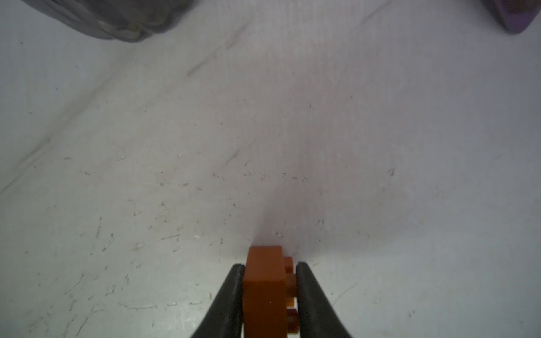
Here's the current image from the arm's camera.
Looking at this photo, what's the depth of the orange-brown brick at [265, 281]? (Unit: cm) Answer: around 7.8cm
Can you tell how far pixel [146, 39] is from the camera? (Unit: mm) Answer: around 109mm
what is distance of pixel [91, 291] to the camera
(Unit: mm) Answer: around 119mm
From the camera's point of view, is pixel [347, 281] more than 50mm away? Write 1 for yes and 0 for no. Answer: 1
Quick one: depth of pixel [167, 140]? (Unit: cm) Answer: around 11.2cm
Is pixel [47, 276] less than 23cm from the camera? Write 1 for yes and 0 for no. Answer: 1
